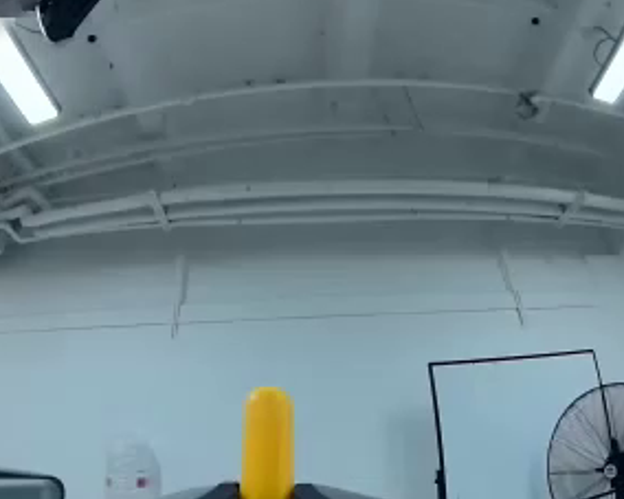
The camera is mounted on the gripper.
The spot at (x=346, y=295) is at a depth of 209.4 cm.
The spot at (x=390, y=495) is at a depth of 142.2 cm.
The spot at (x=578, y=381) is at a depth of 150.3 cm.
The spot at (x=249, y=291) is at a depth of 211.0 cm.
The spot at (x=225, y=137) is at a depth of 203.4 cm.
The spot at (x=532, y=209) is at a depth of 201.2 cm.
